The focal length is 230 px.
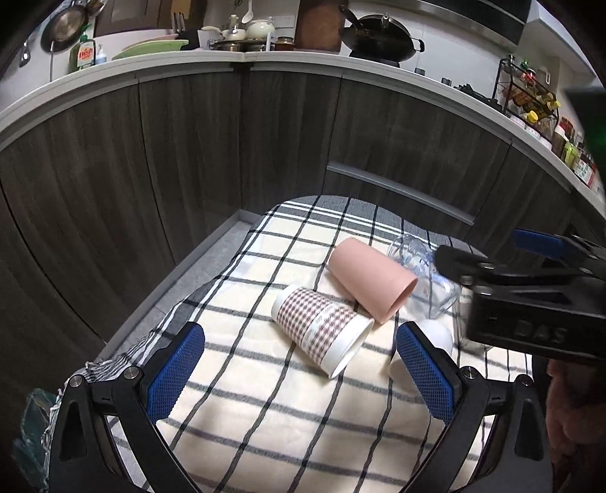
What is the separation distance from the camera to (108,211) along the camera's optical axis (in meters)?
0.426

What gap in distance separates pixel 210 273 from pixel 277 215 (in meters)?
0.597

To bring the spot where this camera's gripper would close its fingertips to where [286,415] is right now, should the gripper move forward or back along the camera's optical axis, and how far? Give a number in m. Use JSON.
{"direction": "forward", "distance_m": 0.057}

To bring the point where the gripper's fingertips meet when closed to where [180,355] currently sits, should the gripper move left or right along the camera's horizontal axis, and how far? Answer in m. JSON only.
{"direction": "left", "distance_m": 0.049}

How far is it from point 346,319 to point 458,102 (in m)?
0.689

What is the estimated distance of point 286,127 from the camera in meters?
0.738

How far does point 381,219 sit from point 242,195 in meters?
0.744

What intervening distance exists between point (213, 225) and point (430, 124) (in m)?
0.893

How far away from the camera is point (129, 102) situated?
0.339m

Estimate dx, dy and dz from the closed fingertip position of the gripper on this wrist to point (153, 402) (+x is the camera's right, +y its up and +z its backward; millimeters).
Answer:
(-49, -13, 76)

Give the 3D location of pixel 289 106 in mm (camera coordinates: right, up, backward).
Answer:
(-40, 521, -681)

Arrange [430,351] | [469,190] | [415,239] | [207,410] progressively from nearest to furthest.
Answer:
1. [430,351]
2. [207,410]
3. [415,239]
4. [469,190]

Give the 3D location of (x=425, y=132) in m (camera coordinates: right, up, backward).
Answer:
(0.385, 0.384, -0.566)

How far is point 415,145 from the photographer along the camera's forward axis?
60.7 centimetres

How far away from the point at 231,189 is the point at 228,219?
0.477ft

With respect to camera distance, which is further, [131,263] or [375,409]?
[131,263]

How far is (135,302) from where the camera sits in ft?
2.027

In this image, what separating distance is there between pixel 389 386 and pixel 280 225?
0.975ft

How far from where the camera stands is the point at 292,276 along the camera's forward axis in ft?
1.040

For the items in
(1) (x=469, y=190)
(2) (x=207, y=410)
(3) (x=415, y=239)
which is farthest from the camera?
(1) (x=469, y=190)

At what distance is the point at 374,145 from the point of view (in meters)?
0.667

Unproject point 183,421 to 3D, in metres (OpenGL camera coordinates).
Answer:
(-0.113, -0.159, -0.163)

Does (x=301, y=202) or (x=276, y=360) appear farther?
(x=301, y=202)

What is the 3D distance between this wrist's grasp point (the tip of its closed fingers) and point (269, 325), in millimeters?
140

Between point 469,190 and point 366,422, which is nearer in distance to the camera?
point 366,422

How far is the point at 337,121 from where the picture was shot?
66.2cm

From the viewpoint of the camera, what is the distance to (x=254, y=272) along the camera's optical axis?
0.313 m
